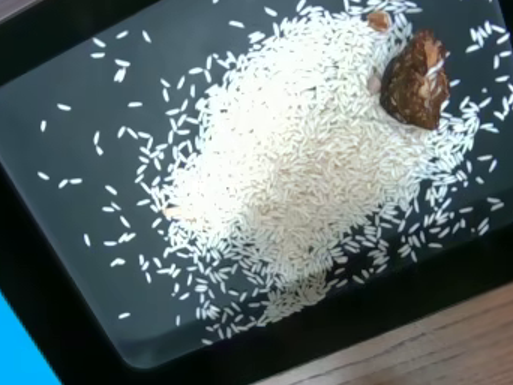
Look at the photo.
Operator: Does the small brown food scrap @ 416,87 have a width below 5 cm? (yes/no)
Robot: Yes.
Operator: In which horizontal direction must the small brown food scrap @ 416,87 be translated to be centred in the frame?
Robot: left
